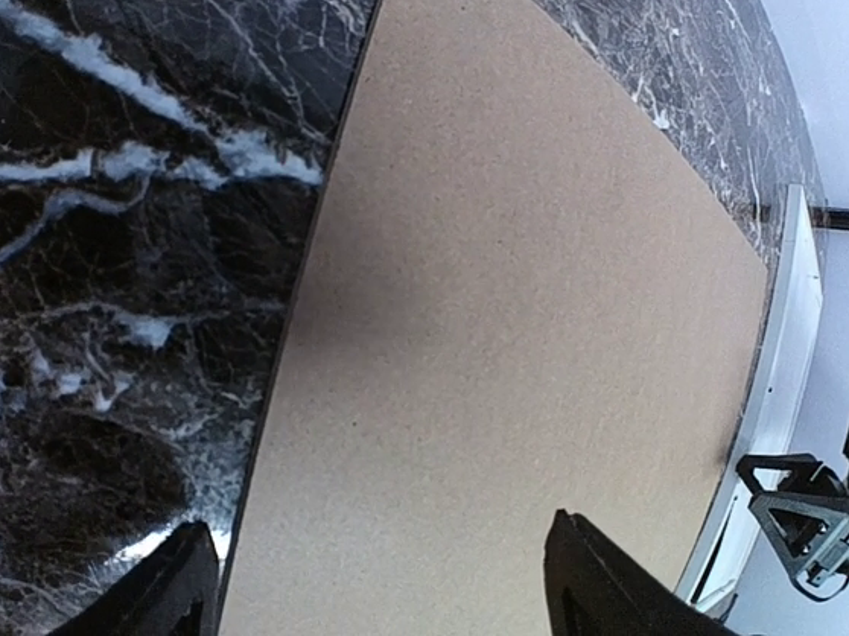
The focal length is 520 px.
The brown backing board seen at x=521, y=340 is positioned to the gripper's right.
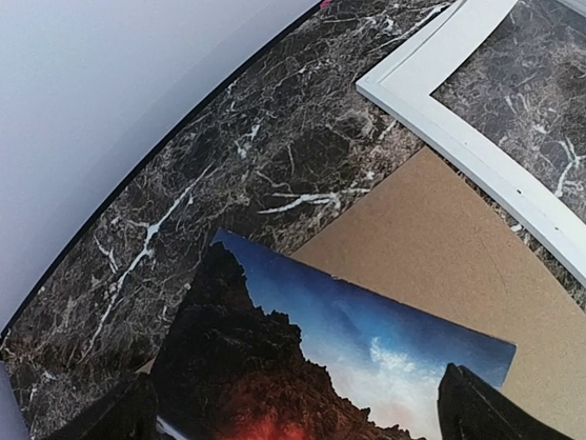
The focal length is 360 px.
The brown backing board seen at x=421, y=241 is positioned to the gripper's right.
